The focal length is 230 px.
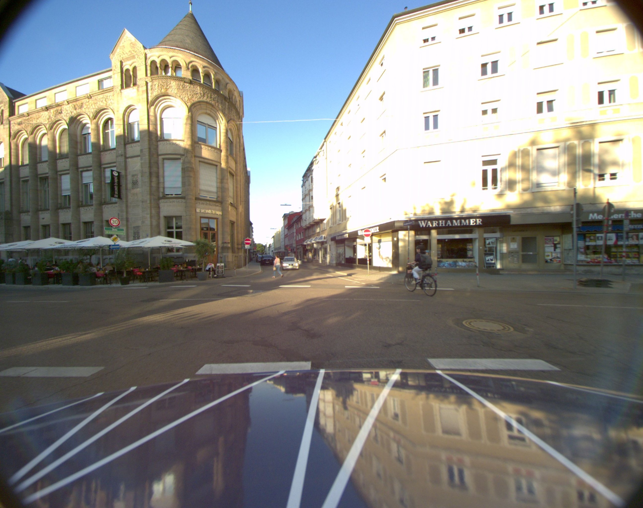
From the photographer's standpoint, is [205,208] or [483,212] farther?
[205,208]

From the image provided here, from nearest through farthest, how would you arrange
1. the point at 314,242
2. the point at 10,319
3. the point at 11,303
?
the point at 10,319
the point at 11,303
the point at 314,242

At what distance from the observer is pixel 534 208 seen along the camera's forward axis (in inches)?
531

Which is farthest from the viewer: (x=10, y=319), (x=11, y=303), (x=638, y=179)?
(x=638, y=179)

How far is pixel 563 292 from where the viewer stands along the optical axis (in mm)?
9013

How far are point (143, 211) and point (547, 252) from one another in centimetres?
3183

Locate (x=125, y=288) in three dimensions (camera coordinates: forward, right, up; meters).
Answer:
(13.29, -11.61, -1.91)

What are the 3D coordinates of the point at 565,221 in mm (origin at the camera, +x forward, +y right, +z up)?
(12682, 13642, 1965)

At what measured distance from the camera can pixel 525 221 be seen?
1320cm

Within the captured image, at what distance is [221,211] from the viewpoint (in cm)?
2336

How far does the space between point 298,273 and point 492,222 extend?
14014mm

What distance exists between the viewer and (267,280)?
14.6 meters

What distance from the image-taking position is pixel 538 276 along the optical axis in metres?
13.4

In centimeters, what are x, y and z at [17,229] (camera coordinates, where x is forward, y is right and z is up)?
(2666, -3605, 321)

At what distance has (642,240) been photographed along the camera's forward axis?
12.2 m

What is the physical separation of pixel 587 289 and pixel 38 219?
46.7 metres

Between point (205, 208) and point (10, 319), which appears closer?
point (10, 319)

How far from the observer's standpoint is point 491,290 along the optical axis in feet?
31.9

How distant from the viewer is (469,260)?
17.9m

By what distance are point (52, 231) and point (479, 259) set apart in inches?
1618

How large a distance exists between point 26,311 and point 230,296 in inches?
256

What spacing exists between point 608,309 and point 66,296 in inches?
803

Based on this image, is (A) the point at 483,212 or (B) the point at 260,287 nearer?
(B) the point at 260,287
